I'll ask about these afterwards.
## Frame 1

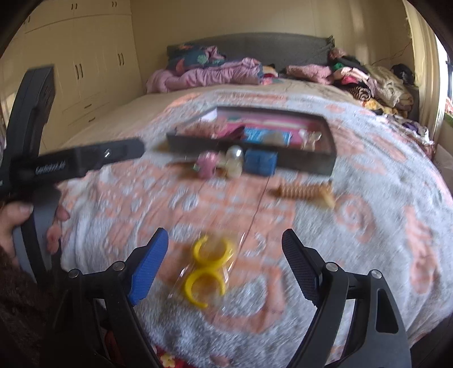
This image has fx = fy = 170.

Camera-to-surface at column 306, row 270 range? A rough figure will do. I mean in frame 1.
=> 75 mm.
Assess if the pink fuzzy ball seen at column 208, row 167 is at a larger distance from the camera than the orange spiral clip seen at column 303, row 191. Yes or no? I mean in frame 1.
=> Yes.
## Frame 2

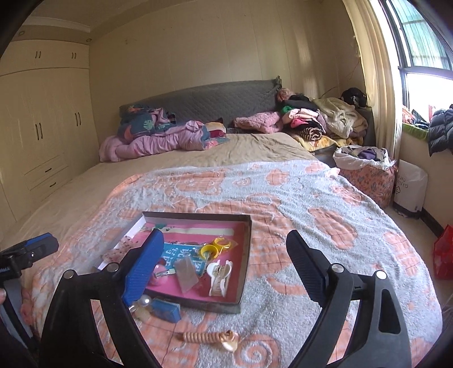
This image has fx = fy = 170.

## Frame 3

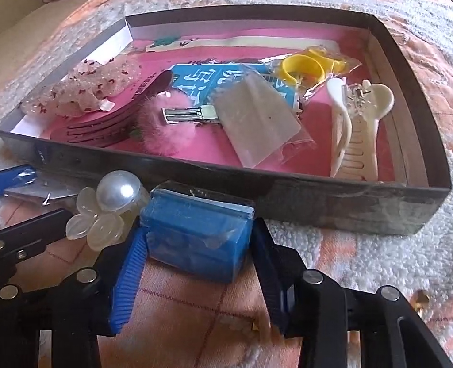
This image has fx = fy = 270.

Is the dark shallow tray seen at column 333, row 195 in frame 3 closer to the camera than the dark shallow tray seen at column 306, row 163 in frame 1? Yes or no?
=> Yes.
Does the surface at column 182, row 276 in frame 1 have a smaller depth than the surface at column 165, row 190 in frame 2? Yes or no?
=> Yes.
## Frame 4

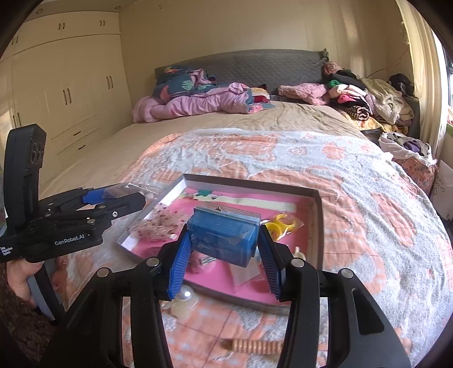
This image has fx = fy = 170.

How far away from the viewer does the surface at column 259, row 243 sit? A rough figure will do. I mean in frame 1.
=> 169 mm.
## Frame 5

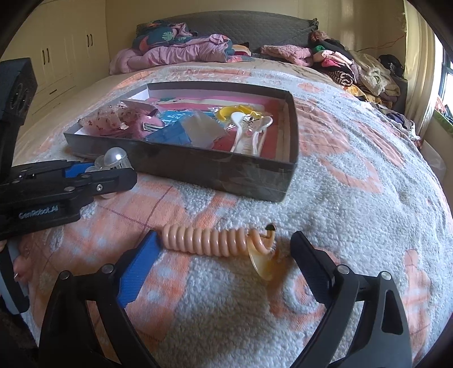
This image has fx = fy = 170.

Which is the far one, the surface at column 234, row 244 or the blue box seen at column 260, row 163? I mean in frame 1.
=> The blue box seen at column 260, row 163.
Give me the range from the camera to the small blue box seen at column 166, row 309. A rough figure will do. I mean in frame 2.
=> 193 mm.
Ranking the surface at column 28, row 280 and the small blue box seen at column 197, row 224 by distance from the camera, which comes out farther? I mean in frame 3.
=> The surface at column 28, row 280.
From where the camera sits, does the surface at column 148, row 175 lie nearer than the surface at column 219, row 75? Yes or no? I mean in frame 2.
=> Yes.
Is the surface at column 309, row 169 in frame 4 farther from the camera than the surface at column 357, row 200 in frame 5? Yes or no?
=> Yes.
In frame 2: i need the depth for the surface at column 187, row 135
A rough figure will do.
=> 1275 mm.
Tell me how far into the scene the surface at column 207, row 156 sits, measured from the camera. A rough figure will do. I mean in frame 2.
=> 1062 mm.
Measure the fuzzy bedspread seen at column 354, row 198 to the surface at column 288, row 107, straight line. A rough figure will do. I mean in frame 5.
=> 167 mm.
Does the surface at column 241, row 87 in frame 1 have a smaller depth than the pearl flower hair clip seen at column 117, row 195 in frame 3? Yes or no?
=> No.
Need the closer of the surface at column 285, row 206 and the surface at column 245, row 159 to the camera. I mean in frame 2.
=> The surface at column 285, row 206.
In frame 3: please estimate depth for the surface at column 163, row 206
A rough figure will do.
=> 105 mm.
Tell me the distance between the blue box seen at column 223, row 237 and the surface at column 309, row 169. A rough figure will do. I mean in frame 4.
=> 401 mm.
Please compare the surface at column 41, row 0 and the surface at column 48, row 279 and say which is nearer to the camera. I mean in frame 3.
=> The surface at column 48, row 279.
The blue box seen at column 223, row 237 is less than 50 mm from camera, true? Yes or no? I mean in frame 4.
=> No.
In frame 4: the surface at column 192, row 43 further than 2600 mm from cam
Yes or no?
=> No.
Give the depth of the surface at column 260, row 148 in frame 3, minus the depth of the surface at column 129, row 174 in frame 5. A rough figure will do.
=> 23 mm.
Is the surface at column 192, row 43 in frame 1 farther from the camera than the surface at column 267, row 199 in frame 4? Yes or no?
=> Yes.
